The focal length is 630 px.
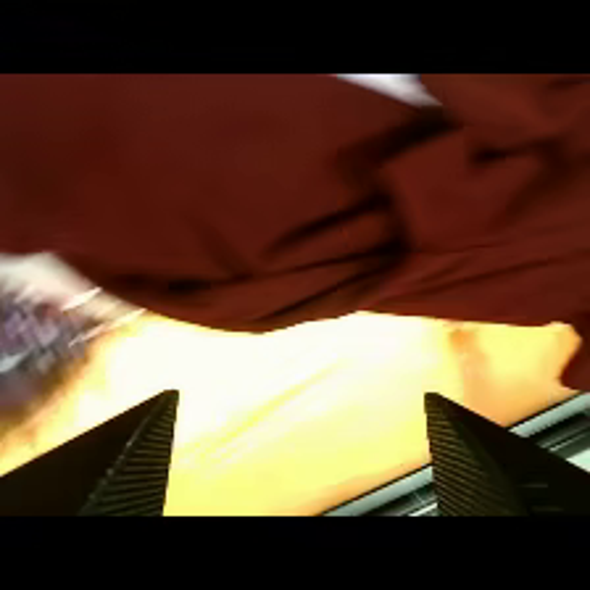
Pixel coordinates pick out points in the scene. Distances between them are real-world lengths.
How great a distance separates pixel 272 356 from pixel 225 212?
9.1 centimetres

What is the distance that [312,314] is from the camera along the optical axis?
0.357 m

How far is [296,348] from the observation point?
36.8cm

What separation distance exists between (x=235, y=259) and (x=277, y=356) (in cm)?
6.7

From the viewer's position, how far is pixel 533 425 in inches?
17.16

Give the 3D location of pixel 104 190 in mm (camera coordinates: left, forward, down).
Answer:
(84, 310, -56)

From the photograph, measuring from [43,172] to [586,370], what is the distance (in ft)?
1.170

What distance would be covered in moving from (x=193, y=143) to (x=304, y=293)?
0.327ft

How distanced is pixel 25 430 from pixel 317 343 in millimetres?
167

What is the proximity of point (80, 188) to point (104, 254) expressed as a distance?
3.4cm

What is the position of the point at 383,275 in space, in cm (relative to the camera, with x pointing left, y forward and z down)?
(-6.1, 35.5, -1.7)

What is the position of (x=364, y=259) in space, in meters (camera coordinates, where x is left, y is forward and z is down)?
(-0.050, 0.354, -0.026)

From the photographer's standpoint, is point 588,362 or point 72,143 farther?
point 588,362

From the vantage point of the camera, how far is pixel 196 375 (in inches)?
13.93

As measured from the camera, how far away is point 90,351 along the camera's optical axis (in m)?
0.333

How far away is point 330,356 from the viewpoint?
37.6 cm

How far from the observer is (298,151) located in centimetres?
32.5

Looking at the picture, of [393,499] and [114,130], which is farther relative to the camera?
[393,499]

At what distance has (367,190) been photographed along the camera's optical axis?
33.9 cm

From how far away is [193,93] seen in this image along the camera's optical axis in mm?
304

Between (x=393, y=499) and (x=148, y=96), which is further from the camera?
(x=393, y=499)
